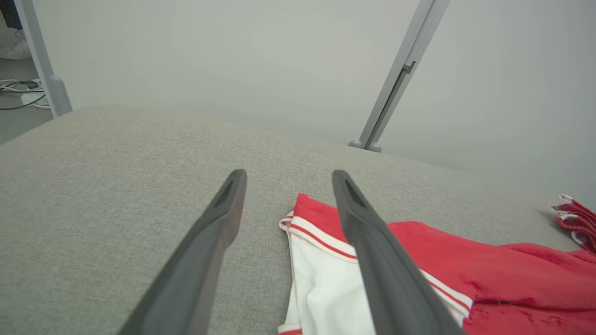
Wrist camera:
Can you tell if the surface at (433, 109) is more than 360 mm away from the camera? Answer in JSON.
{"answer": true}
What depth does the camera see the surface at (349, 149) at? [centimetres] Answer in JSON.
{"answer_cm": 43.6}
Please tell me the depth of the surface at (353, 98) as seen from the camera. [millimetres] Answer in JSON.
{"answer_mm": 675}
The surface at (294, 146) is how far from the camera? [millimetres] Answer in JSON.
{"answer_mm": 395}
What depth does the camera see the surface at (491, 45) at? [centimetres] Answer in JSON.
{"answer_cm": 57.2}
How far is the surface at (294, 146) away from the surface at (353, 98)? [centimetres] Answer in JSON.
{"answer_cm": 36.5}
